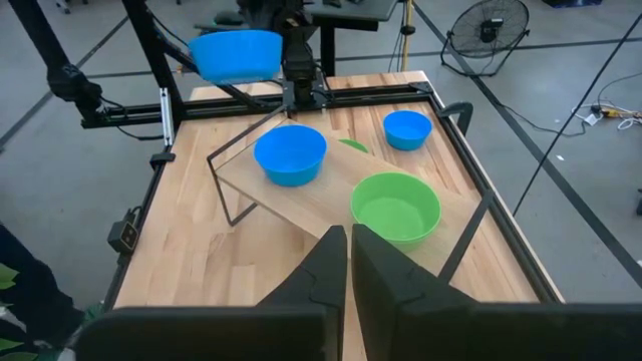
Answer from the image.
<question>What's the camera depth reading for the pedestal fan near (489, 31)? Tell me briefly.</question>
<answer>About 256 centimetres from the camera.</answer>
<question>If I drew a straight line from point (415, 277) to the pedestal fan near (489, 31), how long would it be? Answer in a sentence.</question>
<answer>It's about 308 centimetres.</answer>
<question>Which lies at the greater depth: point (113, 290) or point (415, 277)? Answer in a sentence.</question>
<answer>It's point (113, 290).</answer>
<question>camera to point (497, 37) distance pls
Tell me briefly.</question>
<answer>Depth: 260 centimetres.</answer>
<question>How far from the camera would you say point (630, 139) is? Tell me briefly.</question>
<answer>Estimated at 208 centimetres.</answer>
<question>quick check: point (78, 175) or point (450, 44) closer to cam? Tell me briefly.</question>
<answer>point (78, 175)</answer>
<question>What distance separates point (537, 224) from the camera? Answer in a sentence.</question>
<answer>It's about 165 centimetres away.</answer>
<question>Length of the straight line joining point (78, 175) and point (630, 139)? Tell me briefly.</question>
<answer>Around 353 centimetres, point to point.</answer>
